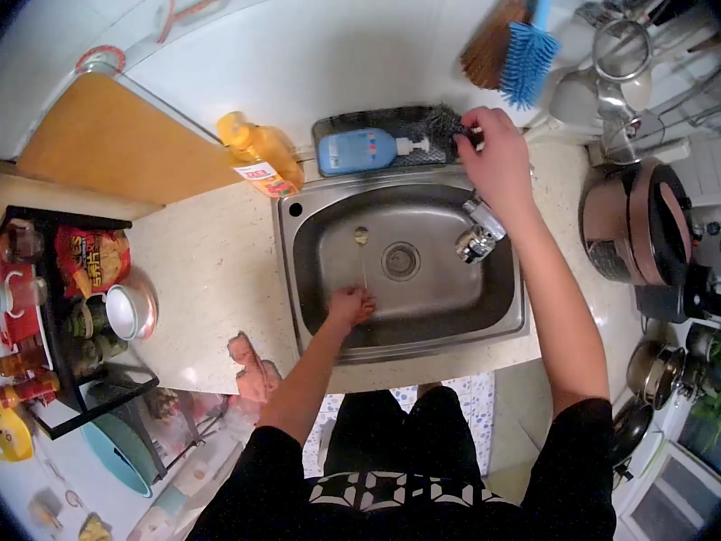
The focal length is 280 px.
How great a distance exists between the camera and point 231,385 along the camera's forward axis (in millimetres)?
617

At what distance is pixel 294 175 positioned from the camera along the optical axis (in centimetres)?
53.2

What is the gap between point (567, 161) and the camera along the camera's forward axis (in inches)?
20.89

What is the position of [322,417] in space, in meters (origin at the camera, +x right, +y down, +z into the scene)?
(-0.214, 0.838, 1.421)

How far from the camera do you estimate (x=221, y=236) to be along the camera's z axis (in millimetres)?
614

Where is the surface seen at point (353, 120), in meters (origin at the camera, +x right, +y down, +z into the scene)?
(-0.011, -0.250, 0.418)

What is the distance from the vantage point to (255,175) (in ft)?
1.455

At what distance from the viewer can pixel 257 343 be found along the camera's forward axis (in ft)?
2.004

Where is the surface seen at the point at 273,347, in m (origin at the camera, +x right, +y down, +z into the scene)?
(-0.201, 0.180, 0.606)

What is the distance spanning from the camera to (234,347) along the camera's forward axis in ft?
1.968

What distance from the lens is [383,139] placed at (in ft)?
1.395

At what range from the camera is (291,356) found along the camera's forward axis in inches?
23.70

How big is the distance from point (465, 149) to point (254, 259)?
49.2cm

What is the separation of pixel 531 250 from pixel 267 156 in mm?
443
